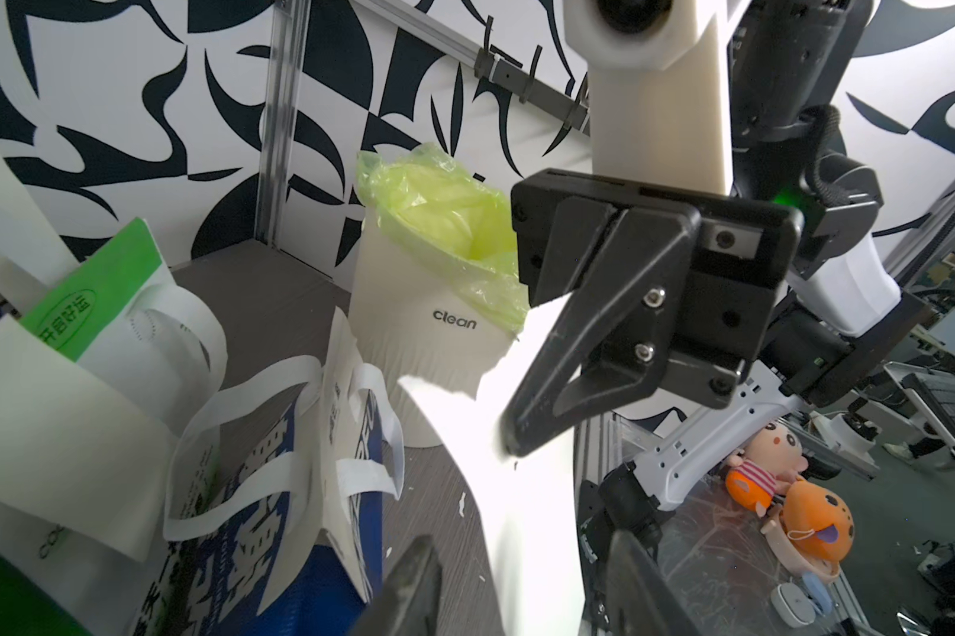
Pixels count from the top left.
**Question:** How far do the fingertips need to slide left or right to match up with the cream-white paper receipt near 45,438? (in mm) Leave out the unit. Count right as positive.
**Answer:** -230

**Question:** Along the tool's pointing axis, how far past the tip is the cream-white paper receipt near 45,438? (in mm) Leave out the unit.
**Answer:** 89

